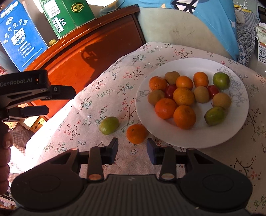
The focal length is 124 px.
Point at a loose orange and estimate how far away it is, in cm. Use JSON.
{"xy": [136, 133], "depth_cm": 16.8}
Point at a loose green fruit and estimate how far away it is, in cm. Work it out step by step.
Pixel: (108, 125)
Opposite edges: (101, 132), (117, 118)
Span in the image = sqrt((117 - 101)**2 + (132 - 118)**2) = 21 px
Real span ~ 3.6 cm
Depth = focal length * real span / span in the image = 124 * 3.6 / 21 = 21.3 cm
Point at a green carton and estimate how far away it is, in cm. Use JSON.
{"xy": [66, 15], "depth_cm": 21.2}
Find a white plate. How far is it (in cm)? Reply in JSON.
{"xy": [233, 132], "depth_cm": 11.8}
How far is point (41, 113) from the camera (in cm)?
18.3
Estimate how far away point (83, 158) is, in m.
0.085
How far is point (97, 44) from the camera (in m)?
0.323
